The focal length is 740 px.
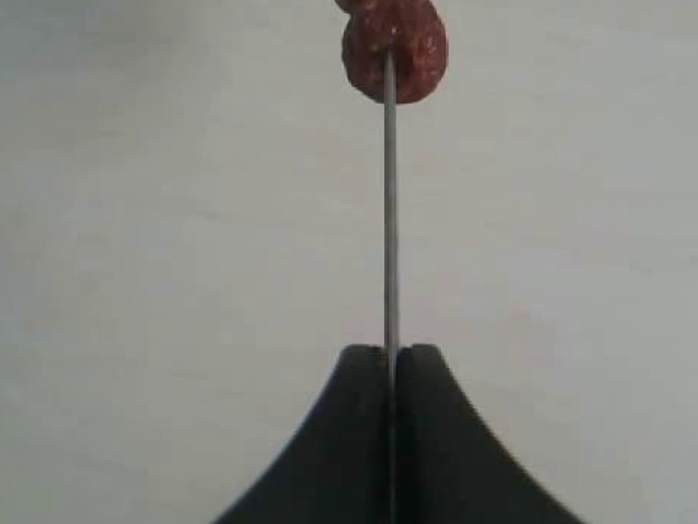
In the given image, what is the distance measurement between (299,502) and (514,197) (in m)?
0.190

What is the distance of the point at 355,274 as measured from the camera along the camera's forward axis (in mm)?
250

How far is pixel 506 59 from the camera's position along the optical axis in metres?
0.251

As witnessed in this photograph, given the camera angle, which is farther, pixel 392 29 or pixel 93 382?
pixel 93 382

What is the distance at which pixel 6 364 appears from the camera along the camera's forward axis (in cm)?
25.0

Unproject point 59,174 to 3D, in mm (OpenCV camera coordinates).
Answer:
(-96, -29, 251)

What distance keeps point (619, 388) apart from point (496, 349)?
1.69 inches

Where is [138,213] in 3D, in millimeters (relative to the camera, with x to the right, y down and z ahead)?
(-70, -16, 251)

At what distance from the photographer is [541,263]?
0.250m

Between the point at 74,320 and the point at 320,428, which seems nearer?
the point at 320,428

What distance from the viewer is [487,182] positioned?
0.250m

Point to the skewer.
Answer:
(389, 224)

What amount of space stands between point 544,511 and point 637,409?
0.192m

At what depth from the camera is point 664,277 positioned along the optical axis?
0.819 ft

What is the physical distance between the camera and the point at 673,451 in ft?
0.816

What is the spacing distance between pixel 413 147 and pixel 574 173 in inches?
2.21

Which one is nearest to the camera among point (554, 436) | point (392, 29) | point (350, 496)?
point (350, 496)

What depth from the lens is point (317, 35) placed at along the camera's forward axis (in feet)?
0.826
